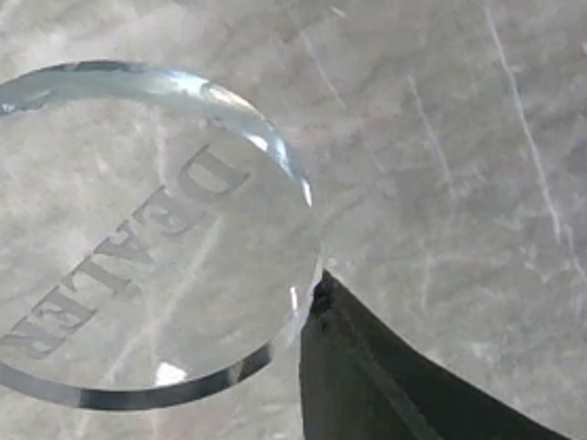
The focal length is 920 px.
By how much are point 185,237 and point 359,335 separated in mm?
30

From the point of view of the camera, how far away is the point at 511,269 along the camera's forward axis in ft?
0.885

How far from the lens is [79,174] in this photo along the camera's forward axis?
0.413 ft

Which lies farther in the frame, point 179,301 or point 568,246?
point 568,246

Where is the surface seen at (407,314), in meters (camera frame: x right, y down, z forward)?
(0.032, 0.027, 0.274)

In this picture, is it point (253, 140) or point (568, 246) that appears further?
point (568, 246)

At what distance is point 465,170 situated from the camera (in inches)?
9.99

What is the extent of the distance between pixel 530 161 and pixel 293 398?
0.099 m

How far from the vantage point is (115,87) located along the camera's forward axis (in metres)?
0.123

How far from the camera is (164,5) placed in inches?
8.88

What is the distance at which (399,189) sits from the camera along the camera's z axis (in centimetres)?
25.5

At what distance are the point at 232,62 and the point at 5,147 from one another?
0.118 meters

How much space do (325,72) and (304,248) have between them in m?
0.109

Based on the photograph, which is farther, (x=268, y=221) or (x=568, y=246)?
(x=568, y=246)

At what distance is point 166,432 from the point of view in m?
0.290

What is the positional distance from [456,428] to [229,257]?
5.4 cm

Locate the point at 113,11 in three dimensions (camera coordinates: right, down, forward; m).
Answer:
(-0.045, -0.052, 0.225)

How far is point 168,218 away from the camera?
13.0 cm

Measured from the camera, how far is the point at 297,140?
0.246m

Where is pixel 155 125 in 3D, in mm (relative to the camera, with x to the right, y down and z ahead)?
(-19, -13, 124)

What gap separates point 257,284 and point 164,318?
0.58 inches
